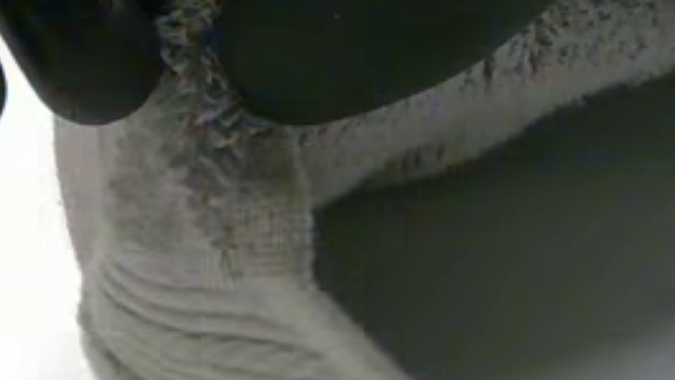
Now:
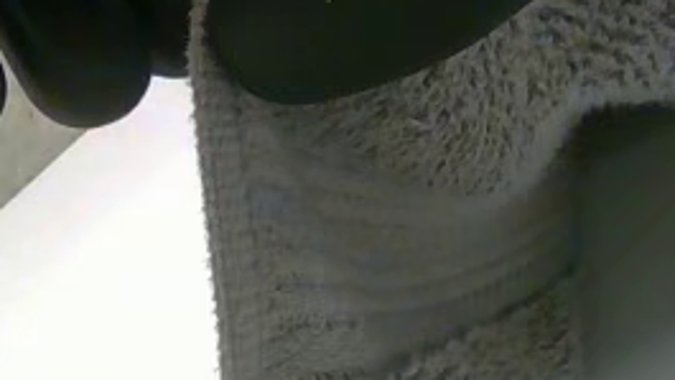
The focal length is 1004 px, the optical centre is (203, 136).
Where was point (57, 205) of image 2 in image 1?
out of view
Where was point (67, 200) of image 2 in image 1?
out of view
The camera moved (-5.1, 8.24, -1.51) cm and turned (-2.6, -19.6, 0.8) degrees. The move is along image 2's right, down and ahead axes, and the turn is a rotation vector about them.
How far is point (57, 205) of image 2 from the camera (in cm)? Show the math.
Same point in image 1: out of view, so can't triangulate
Depth ≈ 59.8 cm
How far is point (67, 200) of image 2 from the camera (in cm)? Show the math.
Same point in image 1: out of view, so can't triangulate
Depth ≈ 59.6 cm
